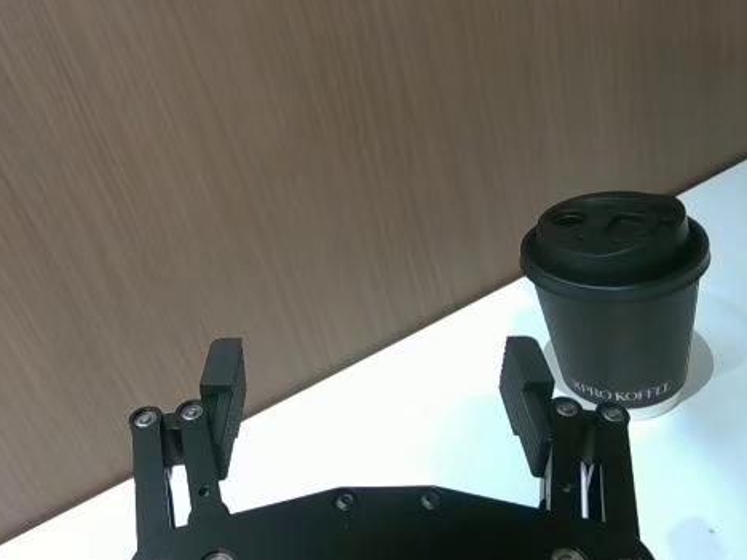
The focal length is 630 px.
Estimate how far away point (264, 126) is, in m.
0.373
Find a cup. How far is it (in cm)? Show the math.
Pixel: (615, 300)
Edge pixels: (540, 300), (696, 300)
Size in pixels = 696 - 540 = 156 px
Real size ≈ 7.3 cm
Depth = focal length × real size / size in pixels = 630 × 7.3 / 156 = 29.5 cm
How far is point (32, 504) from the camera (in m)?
0.382
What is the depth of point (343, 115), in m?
0.393
